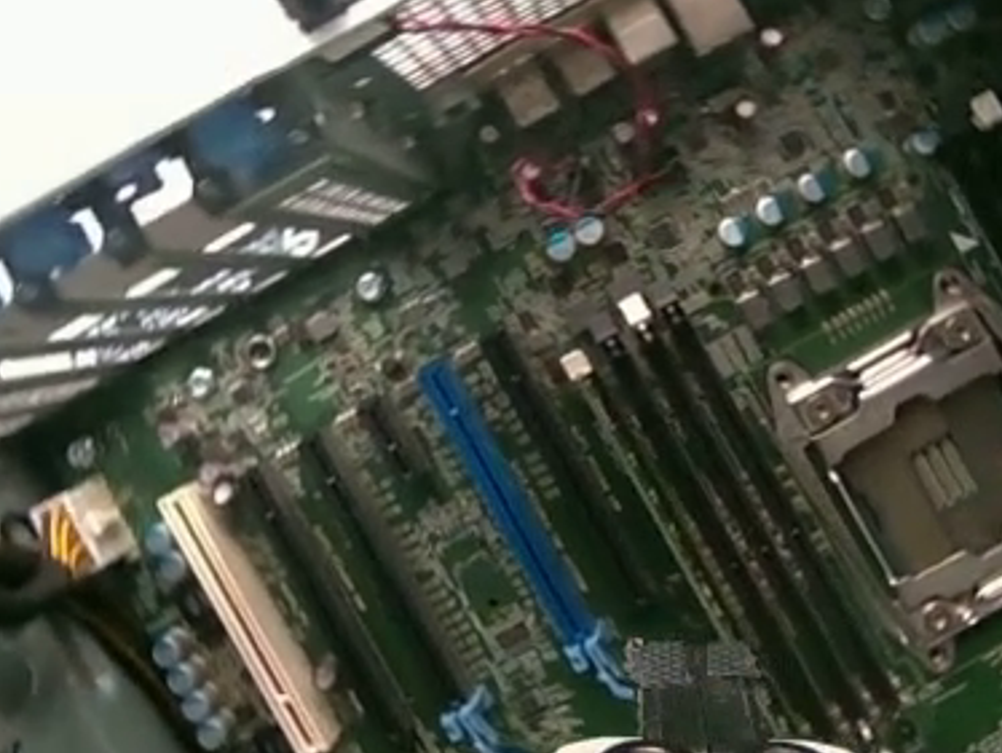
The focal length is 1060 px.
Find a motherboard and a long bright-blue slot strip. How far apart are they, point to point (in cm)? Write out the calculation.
Motherboard: at (789, 338), depth ≈ 31.7 cm
Long bright-blue slot strip: at (478, 451), depth ≈ 31.0 cm
Gap across the image ≈ 9.8 cm
Depth gap = 31.7 − 31.0 = 0.7 cm
Total distance = √(gap across the image² + depth gap²) = √(9.8² + 0.7²) = 9.8 cm
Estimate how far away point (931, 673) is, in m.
0.316
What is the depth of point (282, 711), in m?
0.303
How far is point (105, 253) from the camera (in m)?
0.208
